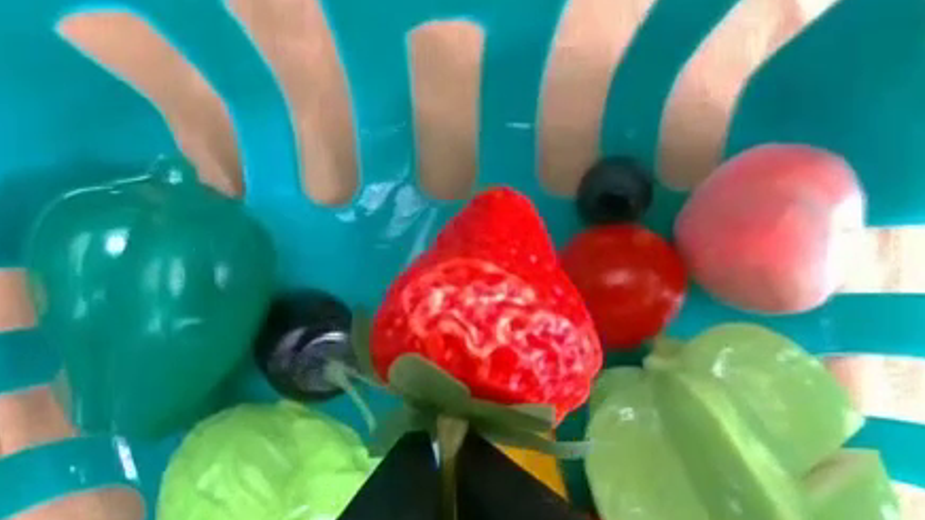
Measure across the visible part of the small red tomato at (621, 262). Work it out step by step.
Physical size: about 2.5 cm
Endpoints: (603, 226), (657, 331)
Size in the image = sqrt((657 - 603)^2 + (331 - 226)^2) = 118 px
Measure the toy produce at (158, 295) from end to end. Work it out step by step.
Physical size: about 5.0 cm
Endpoints: (130, 178), (189, 421)
Size in the image = sqrt((189 - 130)^2 + (421 - 178)^2) = 250 px
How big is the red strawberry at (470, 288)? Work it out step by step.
Physical size: about 3.0 cm
Endpoints: (403, 272), (588, 317)
Size in the image = sqrt((588 - 403)^2 + (317 - 272)^2) = 190 px
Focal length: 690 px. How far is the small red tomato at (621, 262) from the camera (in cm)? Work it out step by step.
Distance = focal length * physical size / size in the image = 690 * 2.5 / 118 = 14.6 cm
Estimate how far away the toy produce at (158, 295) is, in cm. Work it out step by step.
Distance = focal length * physical size / size in the image = 690 * 5.0 / 250 = 13.8 cm
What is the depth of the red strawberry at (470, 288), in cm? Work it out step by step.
Distance = focal length * physical size / size in the image = 690 * 3.0 / 190 = 10.9 cm
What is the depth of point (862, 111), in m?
0.126
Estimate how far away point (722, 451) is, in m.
0.120
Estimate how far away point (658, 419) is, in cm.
12.8
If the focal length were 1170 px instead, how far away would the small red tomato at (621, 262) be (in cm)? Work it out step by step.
Distance = focal length * physical size / size in the image = 1170 * 2.5 / 118 = 24.8 cm
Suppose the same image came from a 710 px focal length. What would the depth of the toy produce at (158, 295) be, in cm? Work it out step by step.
Distance = focal length * physical size / size in the image = 710 * 5.0 / 250 = 14.2 cm
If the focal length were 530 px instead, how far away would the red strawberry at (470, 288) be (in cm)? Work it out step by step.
Distance = focal length * physical size / size in the image = 530 * 3.0 / 190 = 8.4 cm
